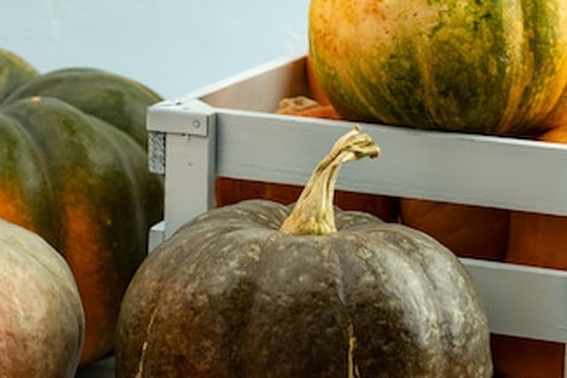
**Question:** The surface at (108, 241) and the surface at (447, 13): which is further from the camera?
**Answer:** surface at (108, 241)

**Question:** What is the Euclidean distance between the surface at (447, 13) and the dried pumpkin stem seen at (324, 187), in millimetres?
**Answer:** 120

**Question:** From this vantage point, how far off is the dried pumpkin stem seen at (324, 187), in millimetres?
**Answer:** 1166

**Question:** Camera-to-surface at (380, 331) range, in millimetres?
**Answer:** 1129

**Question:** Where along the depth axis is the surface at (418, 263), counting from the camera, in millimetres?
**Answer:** 1154

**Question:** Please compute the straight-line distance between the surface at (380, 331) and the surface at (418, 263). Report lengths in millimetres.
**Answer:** 46

